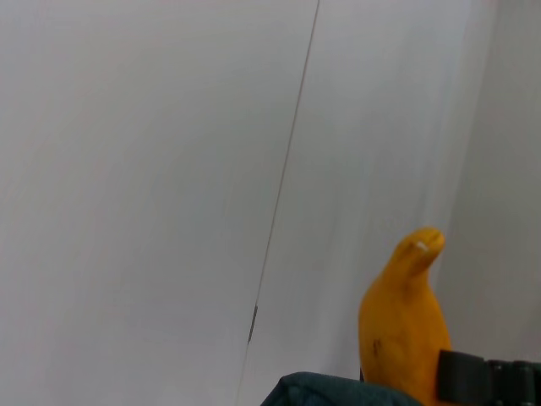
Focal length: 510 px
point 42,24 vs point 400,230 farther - Point 400,230
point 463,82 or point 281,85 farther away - Point 463,82
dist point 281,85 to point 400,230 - 60.1 cm
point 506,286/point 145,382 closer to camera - Point 145,382
